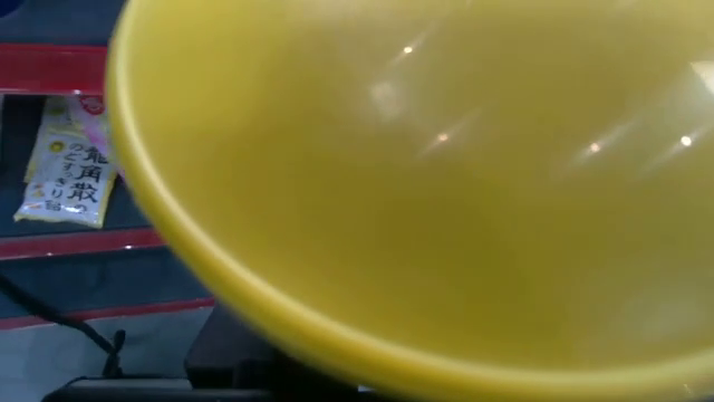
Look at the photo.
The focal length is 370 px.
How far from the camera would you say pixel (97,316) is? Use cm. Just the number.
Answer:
97.0
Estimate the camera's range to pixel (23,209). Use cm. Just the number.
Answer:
60.6
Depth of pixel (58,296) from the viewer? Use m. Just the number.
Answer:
0.937
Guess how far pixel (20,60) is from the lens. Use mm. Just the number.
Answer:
289
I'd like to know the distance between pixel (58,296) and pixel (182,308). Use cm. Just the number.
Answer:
29.8
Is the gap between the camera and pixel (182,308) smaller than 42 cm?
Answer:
no
